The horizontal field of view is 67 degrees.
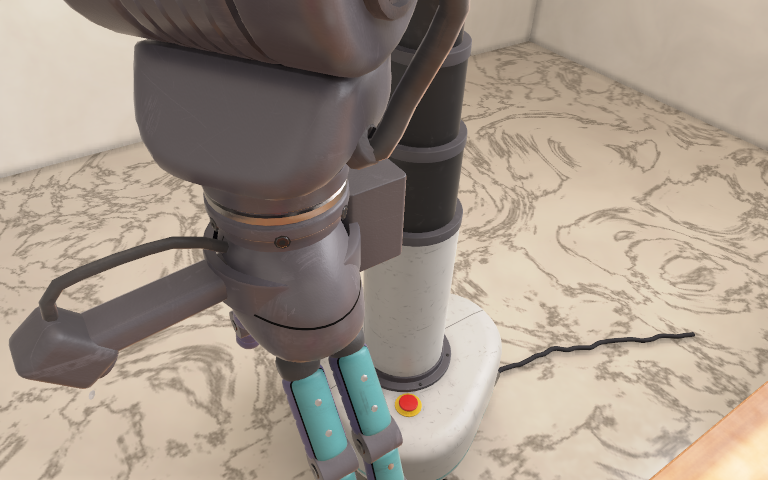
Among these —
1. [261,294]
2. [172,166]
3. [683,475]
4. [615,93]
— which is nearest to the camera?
[172,166]

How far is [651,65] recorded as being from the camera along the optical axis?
253.4 centimetres

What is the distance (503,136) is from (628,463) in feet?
4.494

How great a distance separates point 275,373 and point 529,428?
1.955 feet

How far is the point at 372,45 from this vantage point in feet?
0.356

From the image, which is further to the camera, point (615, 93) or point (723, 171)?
point (615, 93)

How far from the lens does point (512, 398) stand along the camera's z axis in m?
1.347

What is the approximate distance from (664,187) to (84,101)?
2.023 metres

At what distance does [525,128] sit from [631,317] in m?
1.023

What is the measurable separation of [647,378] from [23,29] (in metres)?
2.016

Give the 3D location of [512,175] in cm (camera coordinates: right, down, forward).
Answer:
(45.7, -22.9, 206.8)

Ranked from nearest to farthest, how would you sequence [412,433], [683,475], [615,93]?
1. [683,475]
2. [412,433]
3. [615,93]

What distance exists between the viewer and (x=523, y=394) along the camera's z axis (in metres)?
1.356

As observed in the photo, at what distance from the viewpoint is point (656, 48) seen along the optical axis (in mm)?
2489

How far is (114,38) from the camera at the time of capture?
192.1 centimetres

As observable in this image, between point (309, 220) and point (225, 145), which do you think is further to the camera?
point (309, 220)

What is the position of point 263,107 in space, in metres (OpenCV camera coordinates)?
(-0.024, -0.027, 0.117)

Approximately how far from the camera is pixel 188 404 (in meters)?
1.308

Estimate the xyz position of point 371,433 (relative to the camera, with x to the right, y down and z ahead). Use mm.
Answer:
(-4, 57, 173)

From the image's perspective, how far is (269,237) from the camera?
140mm

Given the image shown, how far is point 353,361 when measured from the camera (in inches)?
6.66

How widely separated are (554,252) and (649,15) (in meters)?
1.365

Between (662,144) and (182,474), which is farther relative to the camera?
(662,144)
